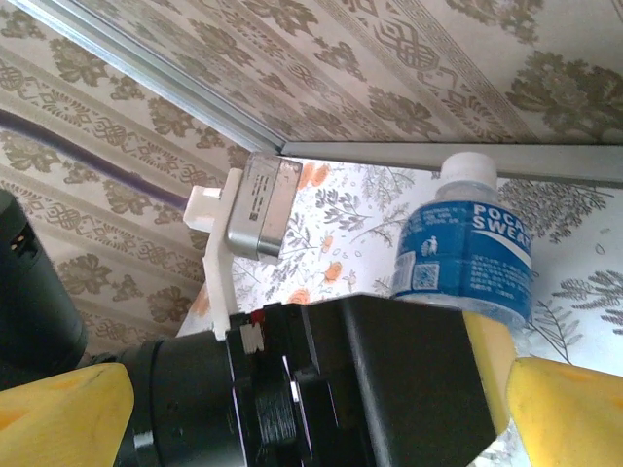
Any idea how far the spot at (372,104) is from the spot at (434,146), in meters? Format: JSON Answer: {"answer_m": 0.066}
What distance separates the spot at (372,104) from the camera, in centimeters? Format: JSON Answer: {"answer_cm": 33.3}
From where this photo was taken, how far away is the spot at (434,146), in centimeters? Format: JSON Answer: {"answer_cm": 31.9}
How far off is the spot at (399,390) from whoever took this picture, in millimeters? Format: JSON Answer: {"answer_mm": 98}
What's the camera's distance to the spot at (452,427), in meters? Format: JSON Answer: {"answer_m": 0.099}
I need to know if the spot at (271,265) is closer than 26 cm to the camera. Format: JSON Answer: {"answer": false}
